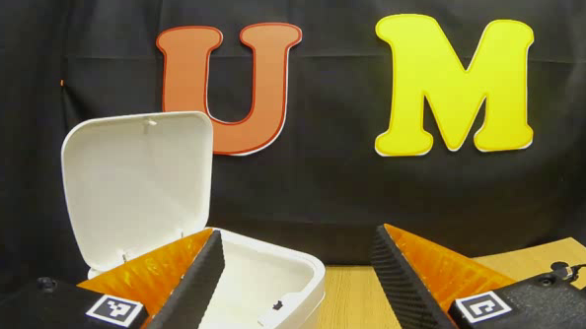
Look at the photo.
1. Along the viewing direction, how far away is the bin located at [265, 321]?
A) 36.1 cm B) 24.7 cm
B) 24.7 cm
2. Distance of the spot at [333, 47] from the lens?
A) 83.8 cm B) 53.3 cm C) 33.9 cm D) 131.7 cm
B) 53.3 cm
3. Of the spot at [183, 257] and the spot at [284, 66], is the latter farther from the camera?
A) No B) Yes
B) Yes
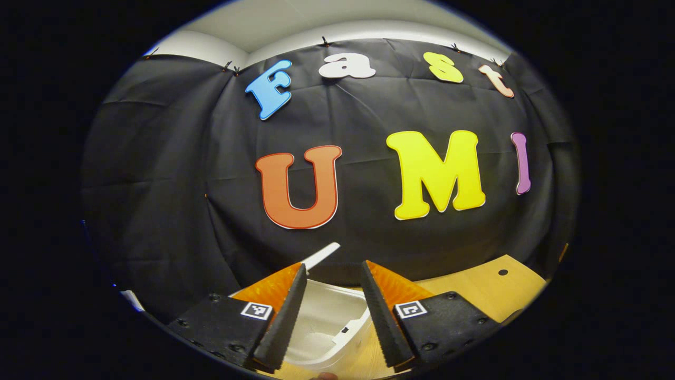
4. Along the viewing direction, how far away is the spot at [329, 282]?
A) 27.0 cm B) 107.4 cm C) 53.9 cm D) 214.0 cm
C) 53.9 cm
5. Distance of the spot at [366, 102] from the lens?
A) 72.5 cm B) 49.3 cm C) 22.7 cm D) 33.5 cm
B) 49.3 cm
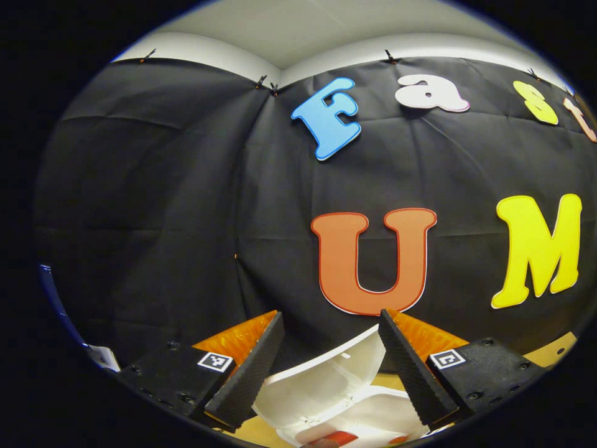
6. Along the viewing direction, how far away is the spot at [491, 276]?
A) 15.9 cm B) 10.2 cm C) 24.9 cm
C) 24.9 cm
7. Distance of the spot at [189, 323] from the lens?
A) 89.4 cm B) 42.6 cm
B) 42.6 cm
